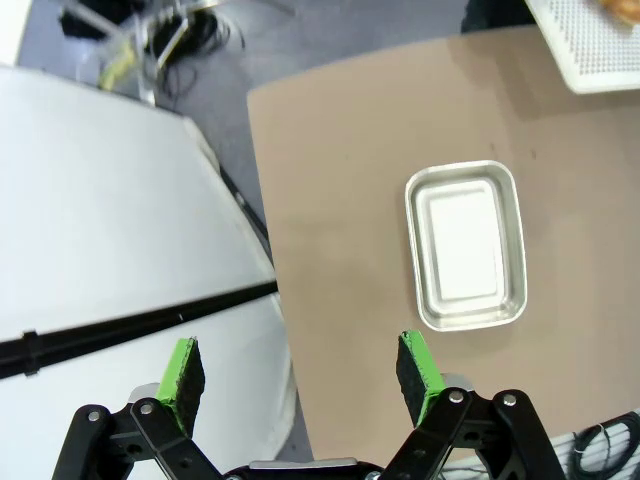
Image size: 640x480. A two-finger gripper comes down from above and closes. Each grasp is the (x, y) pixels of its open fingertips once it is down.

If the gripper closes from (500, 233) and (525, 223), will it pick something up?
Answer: Yes

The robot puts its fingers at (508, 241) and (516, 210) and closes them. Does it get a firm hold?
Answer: No

